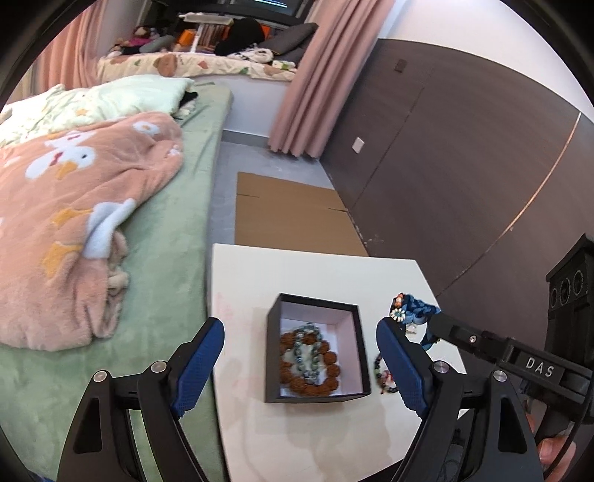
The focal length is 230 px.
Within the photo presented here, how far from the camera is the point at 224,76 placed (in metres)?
1.126

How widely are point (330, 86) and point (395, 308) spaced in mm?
1591

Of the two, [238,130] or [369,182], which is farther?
[238,130]

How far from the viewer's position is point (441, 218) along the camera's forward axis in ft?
2.545

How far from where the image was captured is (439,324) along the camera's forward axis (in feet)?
0.476

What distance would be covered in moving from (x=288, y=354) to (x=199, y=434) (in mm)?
145

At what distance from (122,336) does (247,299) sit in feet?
0.578

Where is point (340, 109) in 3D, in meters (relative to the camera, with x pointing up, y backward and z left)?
(1.080, -1.388, -0.301)

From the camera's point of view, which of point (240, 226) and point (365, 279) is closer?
point (365, 279)

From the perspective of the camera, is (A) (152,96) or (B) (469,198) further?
(B) (469,198)

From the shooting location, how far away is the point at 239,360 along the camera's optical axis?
0.241 meters

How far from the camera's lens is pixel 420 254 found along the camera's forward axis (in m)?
0.878

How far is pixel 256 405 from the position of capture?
0.213 meters

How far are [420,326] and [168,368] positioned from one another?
16.79 inches

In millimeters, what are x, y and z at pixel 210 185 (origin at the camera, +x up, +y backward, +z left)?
(160, -461, 196)

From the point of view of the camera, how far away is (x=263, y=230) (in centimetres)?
105.9

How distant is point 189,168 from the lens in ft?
1.487

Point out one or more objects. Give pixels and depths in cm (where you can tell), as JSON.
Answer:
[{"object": "black jewelry box", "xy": [361, 356], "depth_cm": 24.5}, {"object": "dark panelled wall", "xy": [464, 167], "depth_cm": 66.1}, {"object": "green bed", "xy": [167, 278], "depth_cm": 27.5}, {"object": "grey-green bead bracelet", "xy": [308, 356]}, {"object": "brown bead bracelet", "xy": [330, 386]}, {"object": "pink blanket", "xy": [74, 223]}]
